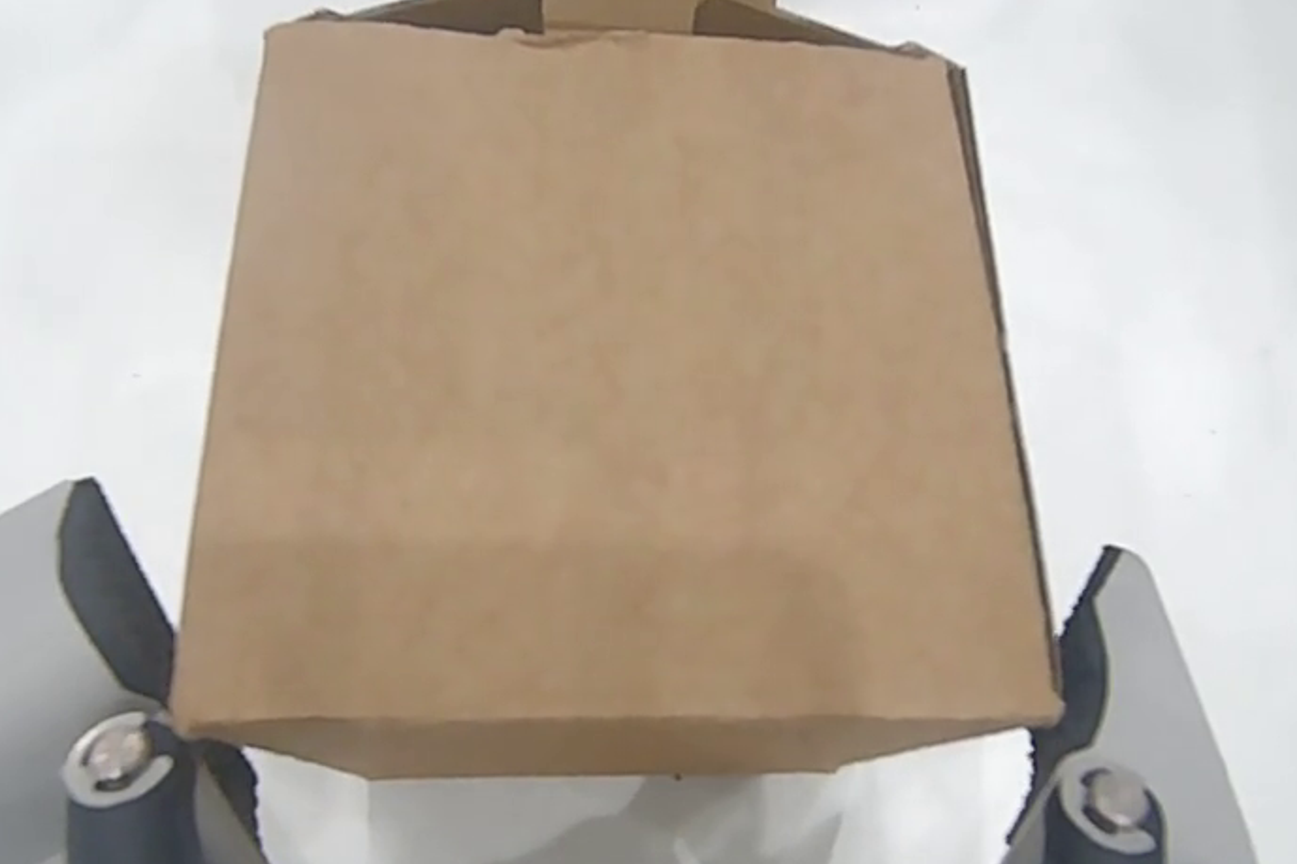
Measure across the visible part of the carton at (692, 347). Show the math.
True size ≈ 8.0 cm
Edges: (216, 351), (1005, 345)
Size in the image = √((1005 - 216)² + (351 - 345)²) = 789 px
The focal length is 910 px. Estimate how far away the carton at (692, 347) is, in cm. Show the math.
Depth = focal length × true size / size in the image = 910 × 8.0 / 789 = 9.2 cm
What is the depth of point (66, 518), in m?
0.09
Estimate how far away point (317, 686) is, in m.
0.07
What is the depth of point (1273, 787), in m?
0.16
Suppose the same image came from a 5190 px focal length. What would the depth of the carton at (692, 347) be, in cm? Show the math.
Depth = focal length × true size / size in the image = 5190 × 8.0 / 789 = 52.6 cm
